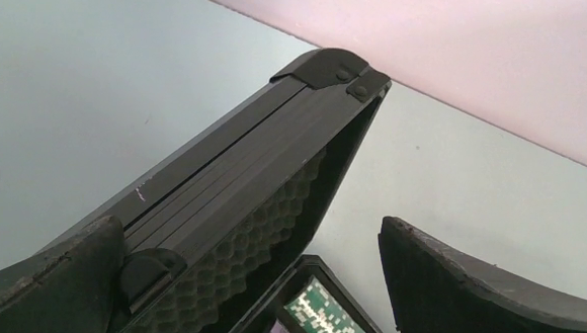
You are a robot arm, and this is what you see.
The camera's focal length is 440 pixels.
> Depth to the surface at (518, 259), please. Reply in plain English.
Looking through the camera, the surface at (518, 259) is about 606 millimeters away.
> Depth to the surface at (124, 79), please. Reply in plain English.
Looking through the camera, the surface at (124, 79) is about 421 millimeters away.
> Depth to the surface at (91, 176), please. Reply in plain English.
Looking through the camera, the surface at (91, 176) is about 374 millimeters away.
